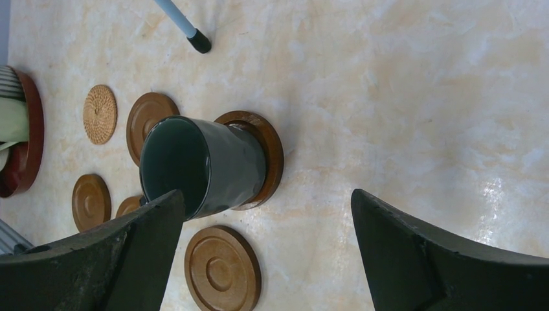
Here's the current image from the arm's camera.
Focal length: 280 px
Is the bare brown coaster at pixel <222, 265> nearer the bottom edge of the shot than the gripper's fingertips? Yep.
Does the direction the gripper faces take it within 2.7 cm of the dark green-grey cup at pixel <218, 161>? Nope.
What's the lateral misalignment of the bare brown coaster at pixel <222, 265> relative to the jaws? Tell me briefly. 5.7 cm to the left, roughly.
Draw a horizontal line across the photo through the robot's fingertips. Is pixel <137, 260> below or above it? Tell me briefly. Pixel <137, 260> appears below the robot's fingertips in the photo.
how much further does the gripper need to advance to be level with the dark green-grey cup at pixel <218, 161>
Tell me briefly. Roughly 5.8 cm.
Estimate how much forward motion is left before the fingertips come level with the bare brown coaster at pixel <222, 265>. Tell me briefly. Still 3.4 cm.
